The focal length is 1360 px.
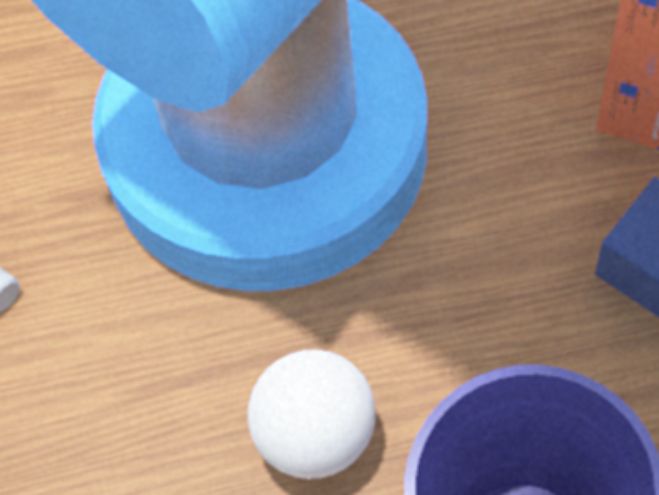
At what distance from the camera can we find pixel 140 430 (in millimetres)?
494

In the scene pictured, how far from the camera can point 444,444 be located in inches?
16.50

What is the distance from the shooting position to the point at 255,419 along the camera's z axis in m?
0.459

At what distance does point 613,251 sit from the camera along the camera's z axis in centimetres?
48.3

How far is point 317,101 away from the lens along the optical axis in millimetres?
463
